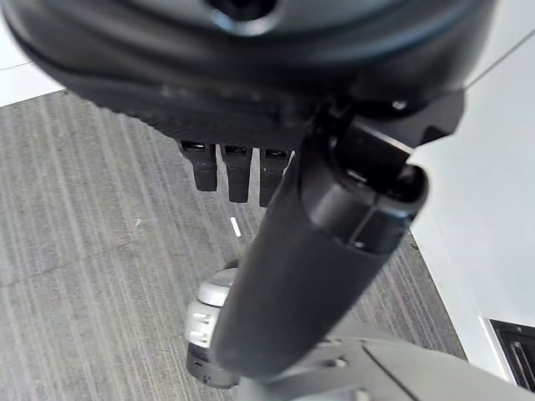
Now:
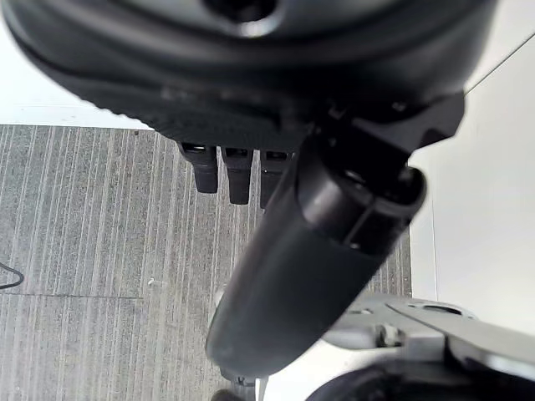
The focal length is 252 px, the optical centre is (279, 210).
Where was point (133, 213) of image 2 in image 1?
[92, 166]
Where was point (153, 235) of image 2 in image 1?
[123, 180]
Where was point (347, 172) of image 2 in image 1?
on the gripper
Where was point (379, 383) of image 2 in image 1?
out of view
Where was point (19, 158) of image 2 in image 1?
out of view
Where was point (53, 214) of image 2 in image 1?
[8, 196]
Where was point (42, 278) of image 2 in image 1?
[20, 262]
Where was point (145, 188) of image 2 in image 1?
[96, 140]
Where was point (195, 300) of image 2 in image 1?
[189, 223]
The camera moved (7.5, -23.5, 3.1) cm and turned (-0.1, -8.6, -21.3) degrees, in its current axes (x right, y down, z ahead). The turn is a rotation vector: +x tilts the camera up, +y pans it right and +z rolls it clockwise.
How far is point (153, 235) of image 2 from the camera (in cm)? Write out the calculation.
Match in image 1: (123, 180)
Lens distortion: small
Without the rotation = (123, 180) rotated by (0.1, 8.6, 21.3) degrees = (190, 138)
Disparity in y = 138 − 235 = -97 px
Pixels from centre = 138 − 210 = -72 px
Depth = (focal length × move down − pixels from centre × move ahead) / disparity = (252 × (-23.5) − (-72) × 3.1) / (-97) = (-5922 − (-223.2)) / (-97) = -5698.8 / (-97) = 58.8 cm
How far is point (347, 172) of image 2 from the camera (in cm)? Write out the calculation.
Match in image 1: it moves with the camera, so can't triangulate
Estimated depth ≈ 5.1 cm
